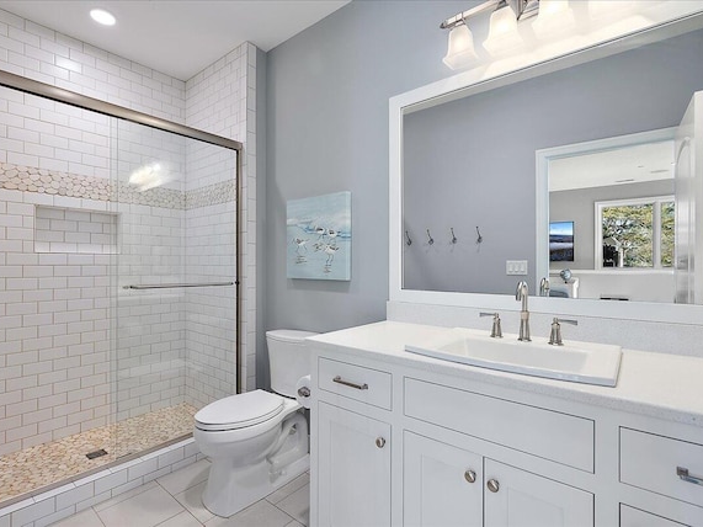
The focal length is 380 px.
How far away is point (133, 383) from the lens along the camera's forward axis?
6.88 feet

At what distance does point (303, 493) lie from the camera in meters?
1.92

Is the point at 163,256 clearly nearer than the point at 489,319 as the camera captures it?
No

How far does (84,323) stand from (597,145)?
9.90 ft

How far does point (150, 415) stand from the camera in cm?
217

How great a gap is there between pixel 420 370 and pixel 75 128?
8.91 ft

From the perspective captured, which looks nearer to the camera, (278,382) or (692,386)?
(692,386)

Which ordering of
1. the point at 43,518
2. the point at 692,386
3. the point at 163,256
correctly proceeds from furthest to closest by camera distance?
the point at 163,256 > the point at 43,518 > the point at 692,386

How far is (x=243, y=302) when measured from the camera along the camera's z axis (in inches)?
99.0

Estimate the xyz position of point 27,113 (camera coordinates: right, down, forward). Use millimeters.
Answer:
(-1985, -915, 2244)

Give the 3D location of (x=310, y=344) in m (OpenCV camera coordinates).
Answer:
(-0.16, 0.31, 1.47)

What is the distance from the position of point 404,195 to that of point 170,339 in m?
1.61

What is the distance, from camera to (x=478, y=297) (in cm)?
168

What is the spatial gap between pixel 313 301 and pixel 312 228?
45 cm

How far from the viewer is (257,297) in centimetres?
258

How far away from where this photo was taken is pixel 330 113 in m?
2.24

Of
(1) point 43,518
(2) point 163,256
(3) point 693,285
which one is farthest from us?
(2) point 163,256

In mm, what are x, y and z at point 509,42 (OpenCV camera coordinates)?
(627, -884, 1548)

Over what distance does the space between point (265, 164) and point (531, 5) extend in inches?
68.3

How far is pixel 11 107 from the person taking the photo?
2169mm

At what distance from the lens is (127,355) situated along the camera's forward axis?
207 centimetres

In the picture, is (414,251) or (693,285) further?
(414,251)

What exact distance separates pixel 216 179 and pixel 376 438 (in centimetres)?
189
